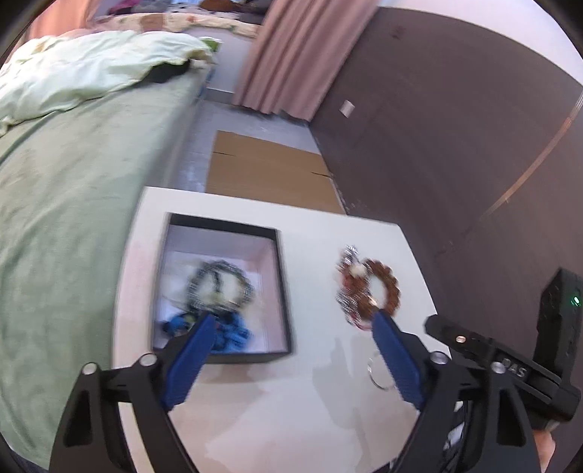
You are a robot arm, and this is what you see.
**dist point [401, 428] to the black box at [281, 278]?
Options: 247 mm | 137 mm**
247 mm

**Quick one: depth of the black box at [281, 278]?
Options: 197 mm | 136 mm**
197 mm

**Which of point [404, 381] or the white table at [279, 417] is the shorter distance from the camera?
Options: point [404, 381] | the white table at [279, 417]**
point [404, 381]

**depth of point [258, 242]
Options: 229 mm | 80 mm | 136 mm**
229 mm

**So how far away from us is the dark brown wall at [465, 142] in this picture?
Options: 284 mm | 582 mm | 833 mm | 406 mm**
582 mm

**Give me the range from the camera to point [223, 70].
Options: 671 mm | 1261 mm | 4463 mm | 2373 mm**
1261 mm

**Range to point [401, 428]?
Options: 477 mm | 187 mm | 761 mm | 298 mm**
187 mm

